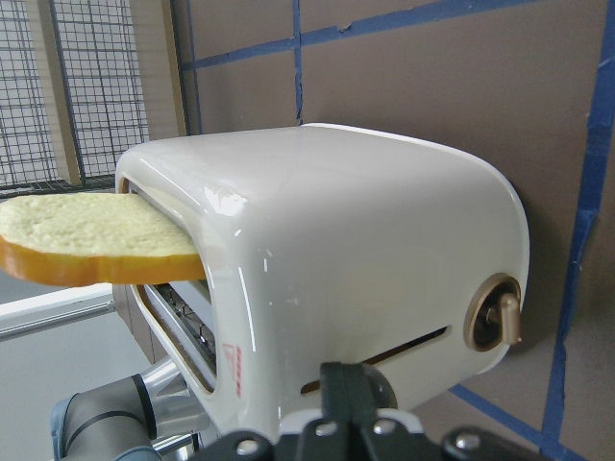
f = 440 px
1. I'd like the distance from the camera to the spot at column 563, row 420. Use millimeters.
239 millimeters.
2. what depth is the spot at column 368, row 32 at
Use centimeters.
30.5 centimeters.
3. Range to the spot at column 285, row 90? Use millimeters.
405 millimeters.
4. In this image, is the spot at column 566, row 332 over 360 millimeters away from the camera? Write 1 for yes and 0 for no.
0
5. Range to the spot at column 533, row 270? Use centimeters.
23.8 centimeters.
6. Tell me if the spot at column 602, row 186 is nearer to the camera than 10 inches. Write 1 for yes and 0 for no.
1
